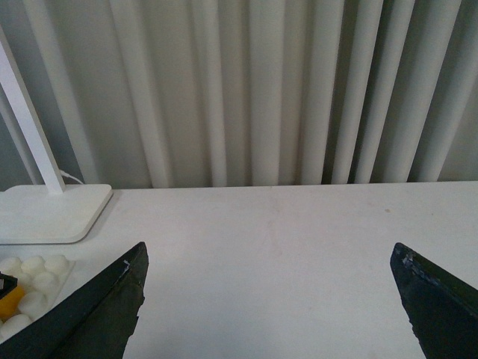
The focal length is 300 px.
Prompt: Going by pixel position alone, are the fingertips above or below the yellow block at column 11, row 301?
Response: Above.

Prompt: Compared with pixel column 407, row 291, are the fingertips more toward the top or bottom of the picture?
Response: Top.

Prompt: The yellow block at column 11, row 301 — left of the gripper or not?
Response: Yes.

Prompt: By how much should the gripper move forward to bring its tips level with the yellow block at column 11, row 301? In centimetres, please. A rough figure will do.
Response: 15 centimetres.

